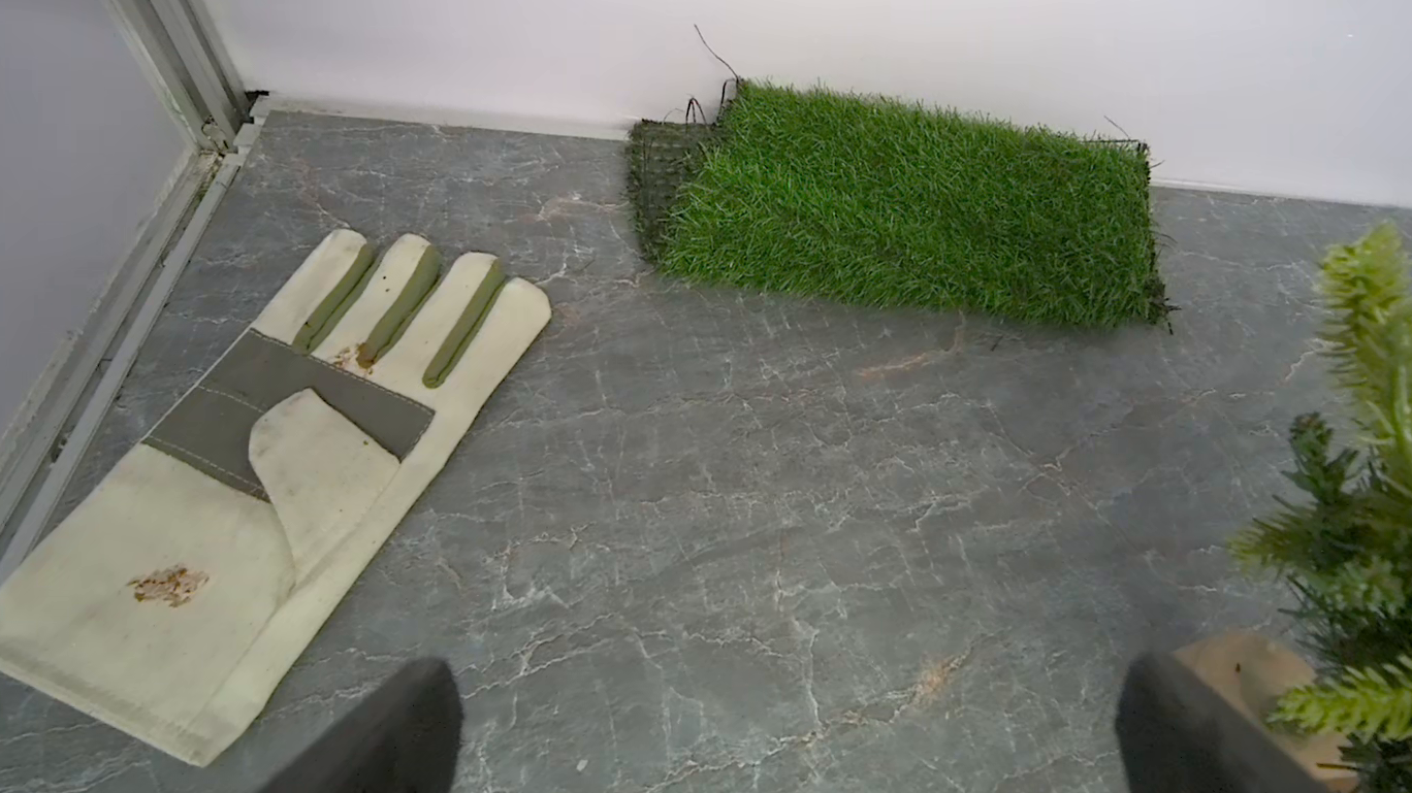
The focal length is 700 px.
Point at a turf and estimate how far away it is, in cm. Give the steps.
Location: (912, 208)
Opposite edges: (625, 166), (1155, 241)
Size in the image = √((1155 - 625)² + (241 - 166)²) = 535 px
Actual size ≈ 38.2 cm
Distance = focal length · actual size / size in the image = 700 · 38.2 / 535 = 50.0 cm
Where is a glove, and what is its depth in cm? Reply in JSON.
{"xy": [257, 488], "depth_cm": 34.0}
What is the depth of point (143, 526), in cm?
32.2
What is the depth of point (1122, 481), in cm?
43.5
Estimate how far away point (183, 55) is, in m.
0.46
